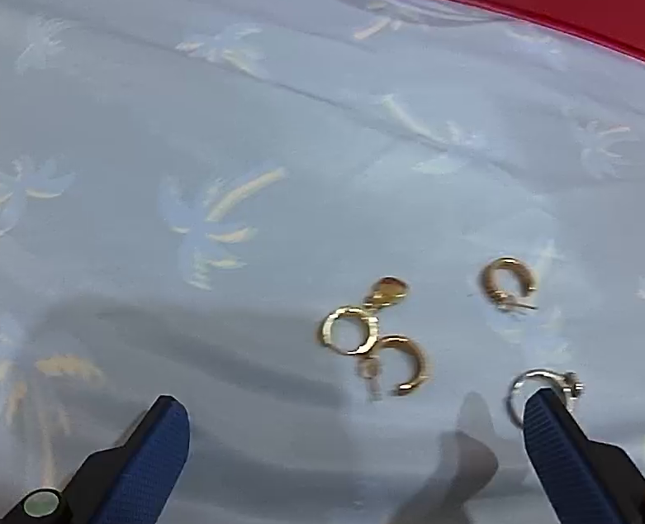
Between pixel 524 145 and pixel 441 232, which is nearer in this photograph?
pixel 441 232

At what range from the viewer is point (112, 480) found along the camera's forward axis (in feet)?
0.264

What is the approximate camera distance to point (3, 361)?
4.99 inches

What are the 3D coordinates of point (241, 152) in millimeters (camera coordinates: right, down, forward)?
(-29, -39, 177)

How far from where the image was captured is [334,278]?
15.5cm

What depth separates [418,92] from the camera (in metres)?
0.208

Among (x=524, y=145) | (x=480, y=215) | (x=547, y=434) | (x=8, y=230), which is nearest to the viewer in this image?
(x=547, y=434)

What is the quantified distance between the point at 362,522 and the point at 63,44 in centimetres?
23.0

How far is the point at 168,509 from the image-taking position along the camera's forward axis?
0.114 metres

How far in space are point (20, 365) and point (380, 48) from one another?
19.7 cm

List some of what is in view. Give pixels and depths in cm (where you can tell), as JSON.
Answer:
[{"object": "silver ring", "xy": [543, 385]}, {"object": "C-shaped gold earring", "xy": [401, 364], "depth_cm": 14.2}, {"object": "dangling charm", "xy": [391, 289], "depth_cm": 15.4}]

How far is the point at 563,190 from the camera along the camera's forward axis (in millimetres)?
189

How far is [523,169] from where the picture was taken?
191 mm

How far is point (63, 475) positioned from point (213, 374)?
0.169 ft

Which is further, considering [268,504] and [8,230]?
[8,230]

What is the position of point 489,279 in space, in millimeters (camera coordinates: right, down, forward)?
(54, 6, 160)

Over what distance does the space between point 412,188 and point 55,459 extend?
0.474 feet

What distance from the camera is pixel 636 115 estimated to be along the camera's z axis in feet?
0.752
